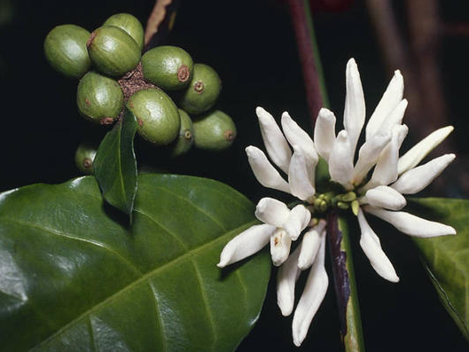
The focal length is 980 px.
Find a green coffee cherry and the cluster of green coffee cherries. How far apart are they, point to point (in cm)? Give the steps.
Green coffee cherry: at (155, 115), depth ≈ 21.8 cm
Cluster of green coffee cherries: at (141, 84), depth ≈ 23.0 cm
Gap in the image plane ≈ 0.9 cm
Depth gap = 23.0 − 21.8 = 1.2 cm
Distance = √(gap in the image plane² + depth gap²) = √(0.9² + 1.2²) = 1.5 cm
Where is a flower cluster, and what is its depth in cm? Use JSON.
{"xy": [350, 176], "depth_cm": 21.9}
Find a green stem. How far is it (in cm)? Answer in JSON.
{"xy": [349, 310], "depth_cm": 21.5}
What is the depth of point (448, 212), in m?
0.240
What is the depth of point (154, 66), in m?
0.226
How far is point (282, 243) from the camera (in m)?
0.212
